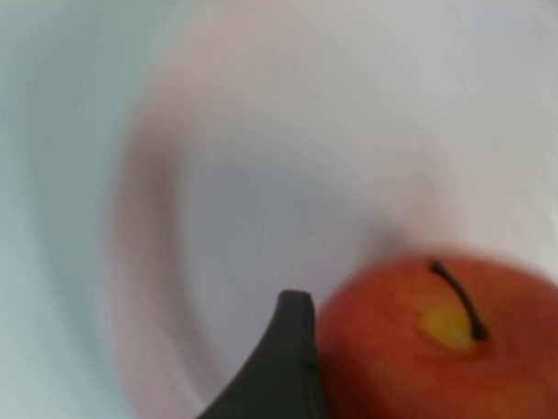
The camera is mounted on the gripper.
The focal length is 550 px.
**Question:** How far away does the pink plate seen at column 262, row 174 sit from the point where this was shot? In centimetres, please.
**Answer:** 15.5 centimetres

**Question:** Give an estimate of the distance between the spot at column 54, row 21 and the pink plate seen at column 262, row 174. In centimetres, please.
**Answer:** 6.5 centimetres

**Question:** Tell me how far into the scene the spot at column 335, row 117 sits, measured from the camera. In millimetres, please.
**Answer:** 151 millimetres

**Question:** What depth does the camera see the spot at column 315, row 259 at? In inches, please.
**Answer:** 6.5 inches

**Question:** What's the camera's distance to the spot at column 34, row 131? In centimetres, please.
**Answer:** 15.0 centimetres

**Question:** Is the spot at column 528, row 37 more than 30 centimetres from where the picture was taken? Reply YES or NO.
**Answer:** NO

